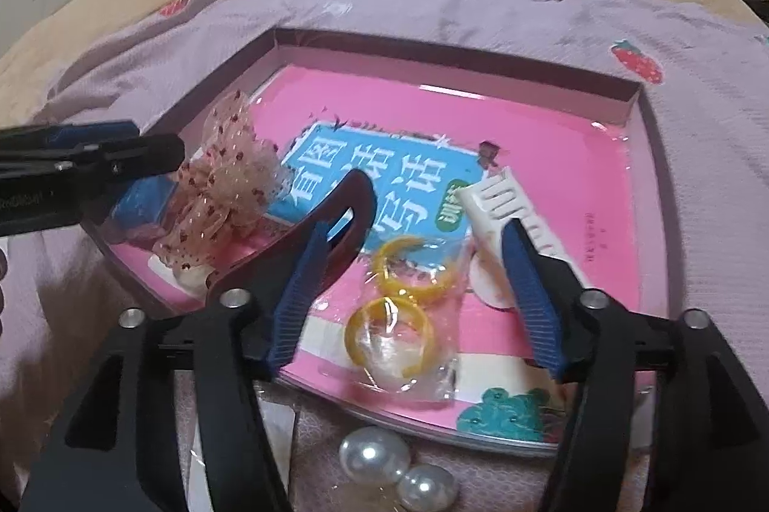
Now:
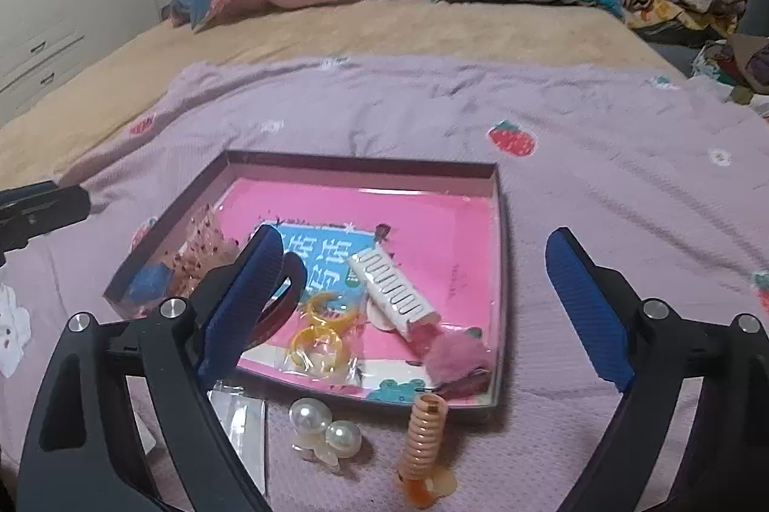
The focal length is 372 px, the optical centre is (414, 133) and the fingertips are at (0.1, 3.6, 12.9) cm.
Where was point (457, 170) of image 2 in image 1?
[588, 83]
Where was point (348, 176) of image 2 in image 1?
[440, 72]
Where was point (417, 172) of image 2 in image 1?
[534, 78]
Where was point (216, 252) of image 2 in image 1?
[240, 160]
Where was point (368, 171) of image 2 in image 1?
[467, 68]
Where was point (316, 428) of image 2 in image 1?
[387, 477]
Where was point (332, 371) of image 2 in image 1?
[416, 376]
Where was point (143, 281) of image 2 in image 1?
[131, 198]
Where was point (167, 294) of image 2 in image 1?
[166, 223]
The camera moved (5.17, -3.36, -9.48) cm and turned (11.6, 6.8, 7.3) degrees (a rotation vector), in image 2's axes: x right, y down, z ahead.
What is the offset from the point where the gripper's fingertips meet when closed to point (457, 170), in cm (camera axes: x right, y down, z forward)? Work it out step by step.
In image 1: (588, 83)
Lens distortion: too large to triangulate
Depth by eye: about 35.1 cm
Right of the camera = (x - centre x) * depth / focal length = (457 - 414) * 35.1 / 372 = 4.1 cm
Down from the camera = (y - centre y) * depth / focal length = (170 - 133) * 35.1 / 372 = 3.5 cm
From the fingertips = (right, down, depth) - fingertips = (4.1, 3.5, 35.1) - (0.1, 3.6, 12.9) = (4.0, -0.1, 22.2) cm
Between the fingers? no
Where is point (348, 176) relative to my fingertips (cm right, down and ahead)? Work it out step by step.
In image 1: (440, 72)
Lens distortion: small
With the camera's turn undone = (440, 72) rotated by (-11.6, -6.8, -7.3) degrees = (393, 148)
Shift in x = 393 - 348 = 45 px
Pixels from centre = 393 - 414 = -21 px
Depth = (focal length * move right - pixels from centre * move ahead) / shift = (372 * 5.17 - (-21) * (-9.48)) / 45 = (1923.24 - 199.08) / 45 = 1724.16 / 45 = 38.3 cm
Right of the camera = (x - centre x) * depth / focal length = (348 - 414) * 38.3 / 372 = -6.8 cm
Down from the camera = (y - centre y) * depth / focal length = (176 - 133) * 38.3 / 372 = 4.4 cm
From the fingertips = (right, down, depth) - fingertips = (-6.8, 4.4, 38.3) - (0.1, 3.6, 12.9) = (-6.9, 0.8, 25.4) cm
Between the fingers? no
